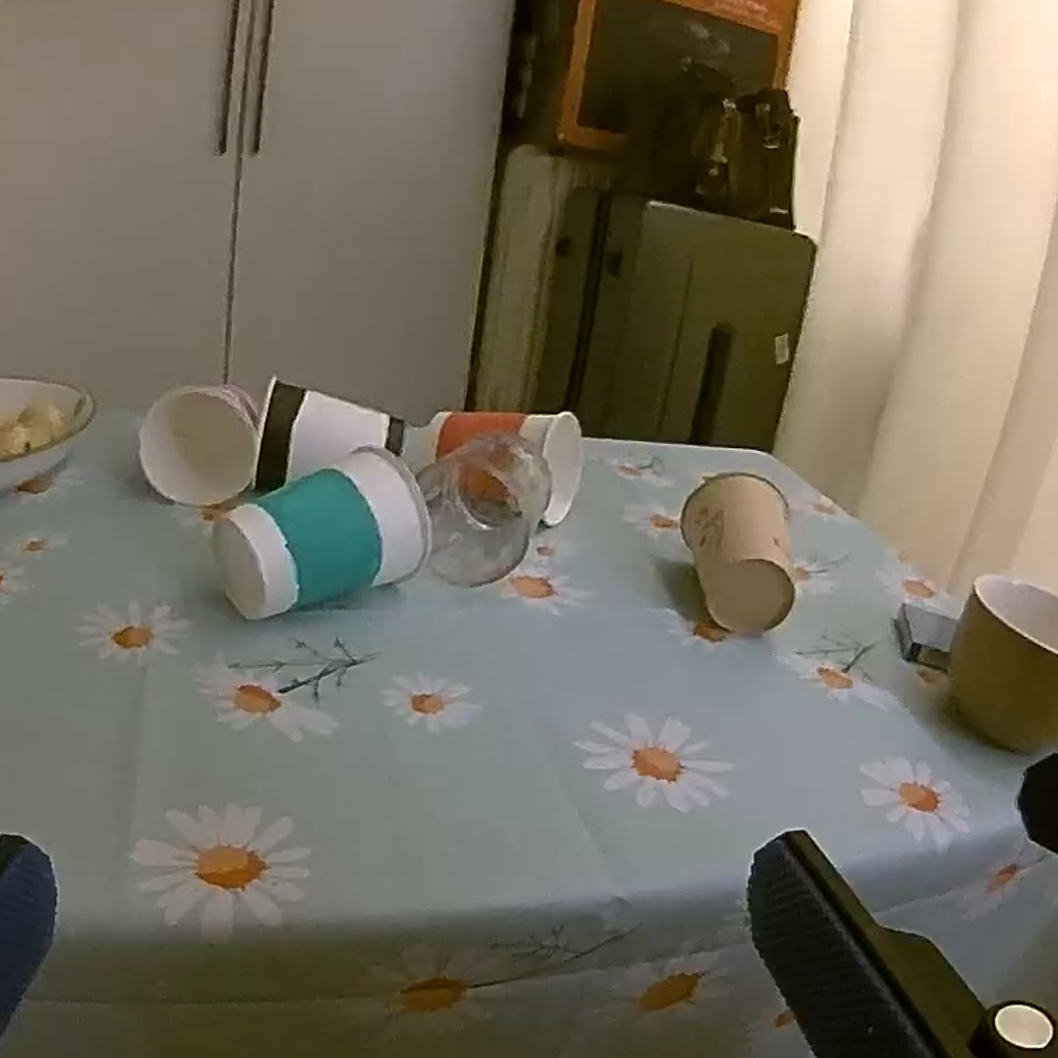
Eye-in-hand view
### To push the brown paper cup at x=735, y=521 off the farther of the photo's left and right edges, which side of it do I poke, right or left?
Right.

### Suppose something hits the brown paper cup at x=735, y=521 on the side next to the teal-banded paper cup at x=344, y=529. Does the brown paper cup at x=735, y=521 move left or right in the image?
Right.

